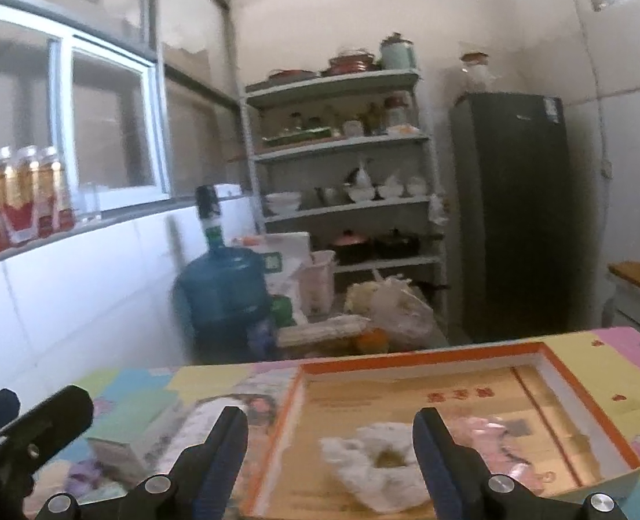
Measured from the camera, the shelf rack at 346,185 is 198 centimeters away.
Measured from the camera, the pink packet at 490,446 is 23 centimeters away.
Measured from the camera, the dark fridge at 514,213 is 164 centimeters away.
Measured from the camera, the point at 544,389 is 31 centimeters away.
